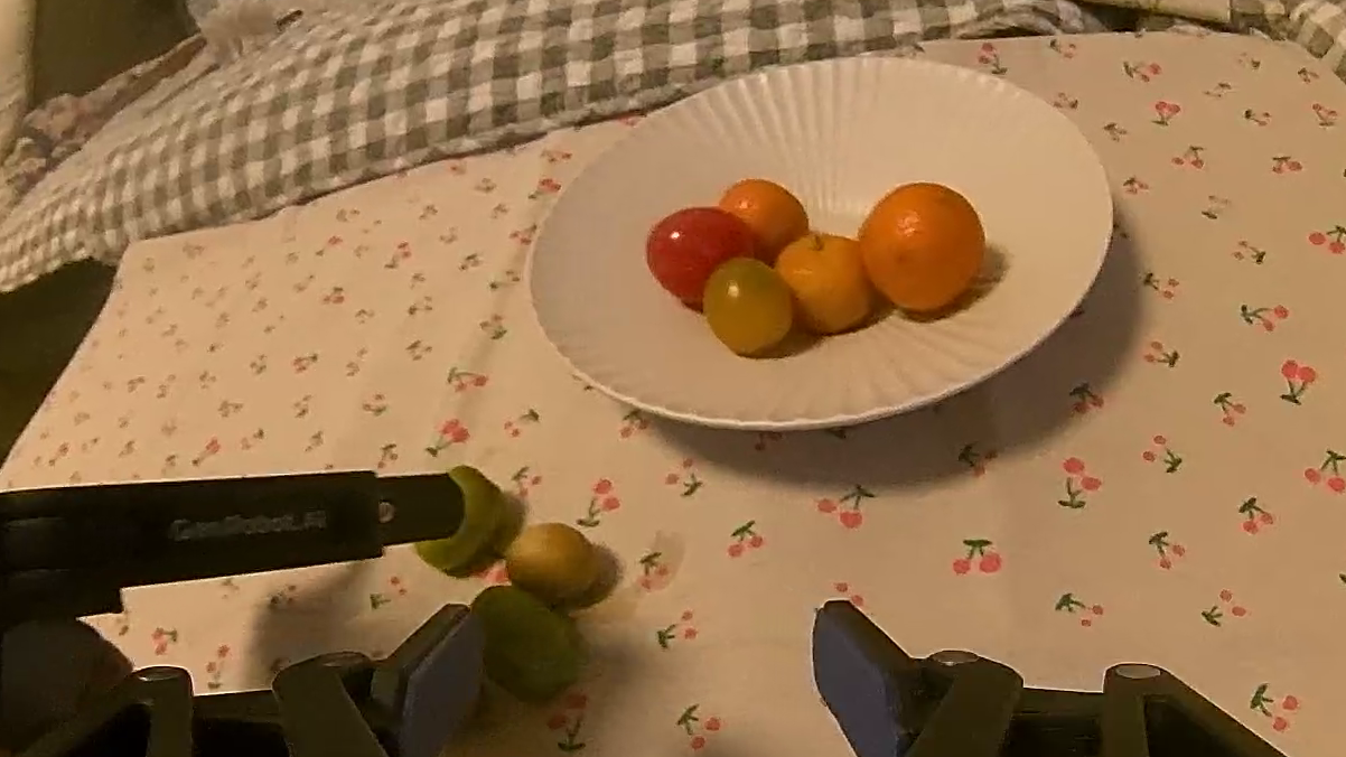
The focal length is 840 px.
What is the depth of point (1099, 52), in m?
0.333
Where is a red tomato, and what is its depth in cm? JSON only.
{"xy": [693, 239], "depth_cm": 28.5}
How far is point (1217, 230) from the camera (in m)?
0.257
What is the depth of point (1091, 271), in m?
0.223
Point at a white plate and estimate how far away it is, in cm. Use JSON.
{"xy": [843, 132], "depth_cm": 33.9}
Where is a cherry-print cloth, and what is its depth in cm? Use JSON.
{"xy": [1260, 476], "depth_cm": 19.8}
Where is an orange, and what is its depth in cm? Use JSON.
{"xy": [924, 233], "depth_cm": 24.5}
